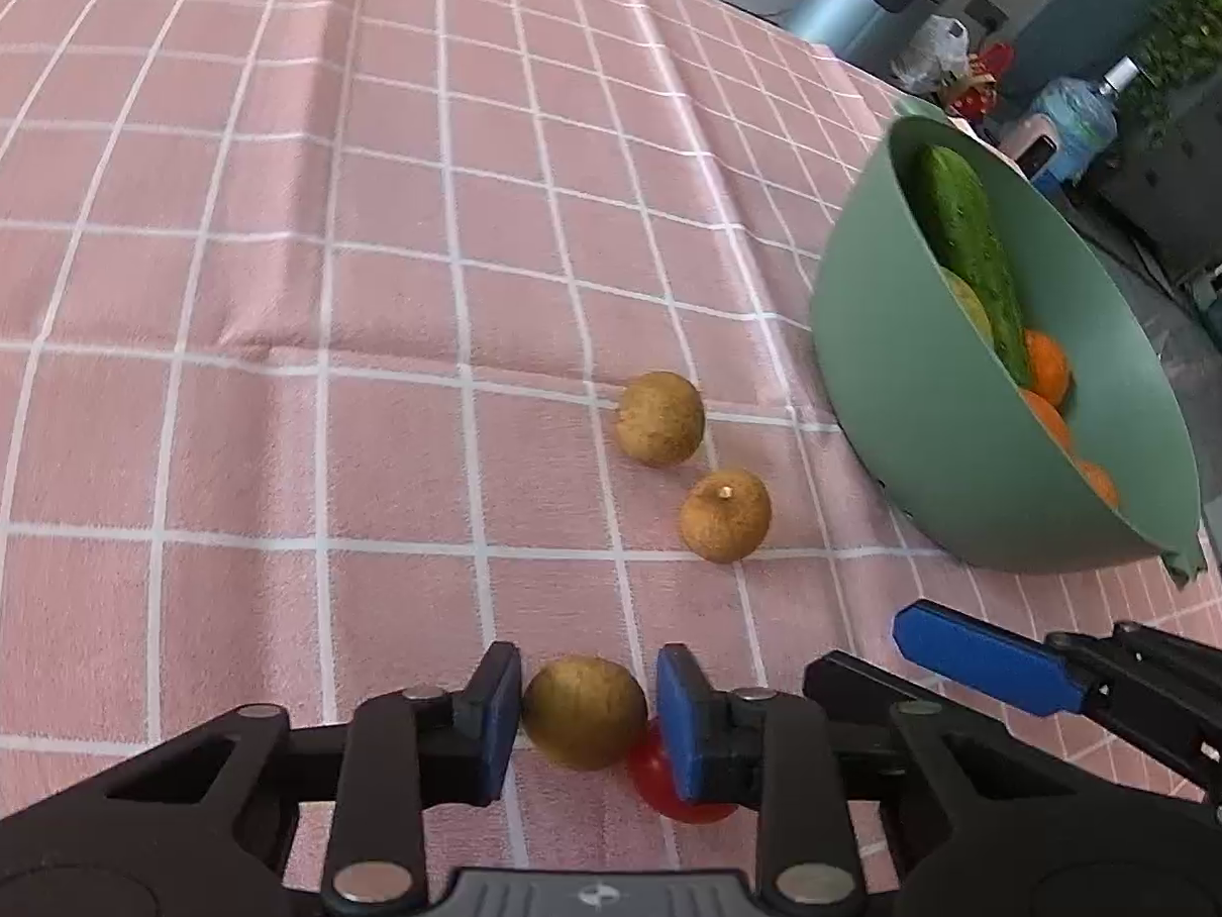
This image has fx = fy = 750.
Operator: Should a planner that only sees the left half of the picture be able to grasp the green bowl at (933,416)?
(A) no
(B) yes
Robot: A
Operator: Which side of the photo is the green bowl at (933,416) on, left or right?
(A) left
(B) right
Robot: B
